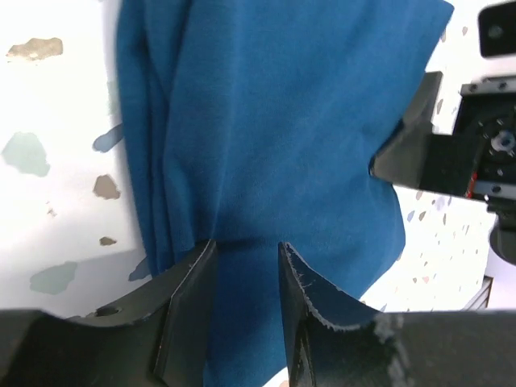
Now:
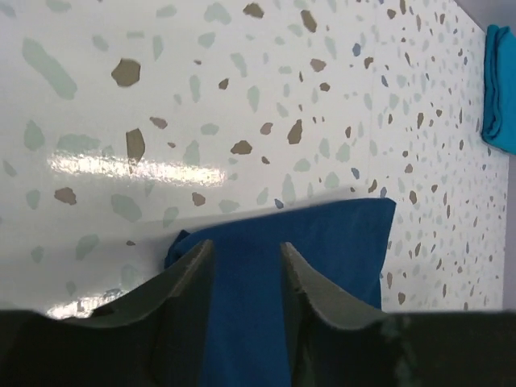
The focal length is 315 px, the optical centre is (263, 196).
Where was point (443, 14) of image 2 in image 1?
out of view
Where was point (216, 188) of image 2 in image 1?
out of view
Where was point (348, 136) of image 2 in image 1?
out of view
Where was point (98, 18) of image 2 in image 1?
out of view
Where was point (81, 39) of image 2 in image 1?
out of view
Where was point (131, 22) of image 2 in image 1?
out of view
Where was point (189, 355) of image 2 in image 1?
on the gripper
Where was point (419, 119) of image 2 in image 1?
out of view
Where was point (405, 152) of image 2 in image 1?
out of view
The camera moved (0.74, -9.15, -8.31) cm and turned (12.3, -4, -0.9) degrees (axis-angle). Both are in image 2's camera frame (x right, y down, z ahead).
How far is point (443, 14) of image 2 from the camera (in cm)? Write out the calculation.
Same point in image 1: out of view, so can't triangulate
Depth by eye ≈ 44.2 cm
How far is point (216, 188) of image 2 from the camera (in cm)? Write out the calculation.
Same point in image 1: out of view, so can't triangulate
Depth by eye ≈ 22.4 cm
